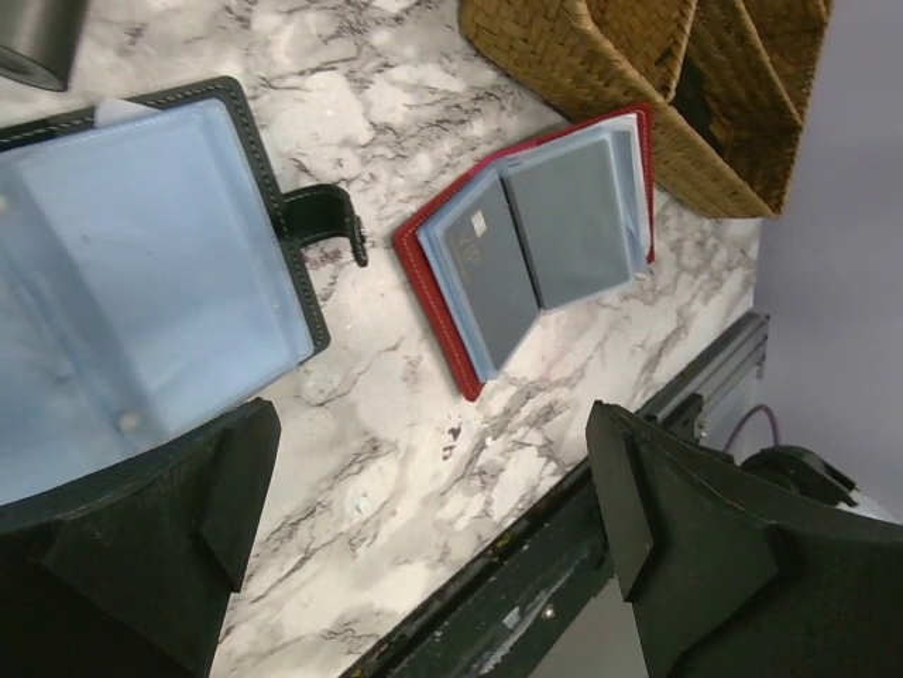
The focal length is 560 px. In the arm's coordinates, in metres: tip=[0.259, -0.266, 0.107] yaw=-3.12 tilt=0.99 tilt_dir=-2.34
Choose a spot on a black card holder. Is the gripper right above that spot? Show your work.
Black card holder: pixel (308, 215)
Going straight down, the gripper lands at: (271, 359)
Offset right in the image ≈ 0.021 m
Offset up in the image ≈ 0.052 m
Image right, in the arm's axes = (cos(yaw), sin(yaw)) = (cos(-3.12), sin(-3.12)) = (-1.000, -0.022)
Image up, in the arm's axes = (-sin(yaw), cos(yaw)) = (0.022, -1.000)
Move = offset right × image right + offset up × image up = 0.021 × (-1.000, -0.022) + 0.052 × (0.022, -1.000) = (-0.020, -0.052) m
New position = tip + move = (0.259, -0.266) + (-0.020, -0.052) = (0.239, -0.318) m
Distance to move = √((-0.020)² + (-0.052)²) = 0.056 m
Lined up (within 0.02 m)? 0.056 ≥ 0.02, so no
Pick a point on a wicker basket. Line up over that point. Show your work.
Wicker basket: pixel (728, 99)
Going straight down, the gripper lands at: (271, 359)
Offset right in the image ≈ 0.390 m
Offset up in the image ≈ 0.137 m
Image right, in the arm's axes = (cos(yaw), sin(yaw)) = (cos(-3.12), sin(-3.12)) = (-1.000, -0.022)
Image up, in the arm's axes = (-sin(yaw), cos(yaw)) = (0.022, -1.000)
Move = offset right × image right + offset up × image up = 0.390 × (-1.000, -0.022) + 0.137 × (0.022, -1.000) = (-0.387, -0.146) m
New position = tip + move = (0.259, -0.266) + (-0.387, -0.146) = (-0.128, -0.412) m
Distance to move = √((-0.387)² + (-0.146)²) = 0.414 m
Already lined up (within 0.02 m)? 0.414 ≥ 0.02, so no
